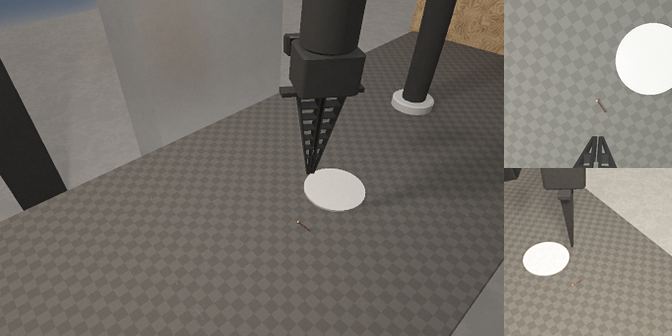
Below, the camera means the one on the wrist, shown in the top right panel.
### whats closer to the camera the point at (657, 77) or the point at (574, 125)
The point at (657, 77)

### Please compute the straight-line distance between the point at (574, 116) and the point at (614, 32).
0.146 metres

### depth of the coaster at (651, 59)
0.226 metres

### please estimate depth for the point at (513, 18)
0.245 metres

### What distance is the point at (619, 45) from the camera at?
0.228 metres

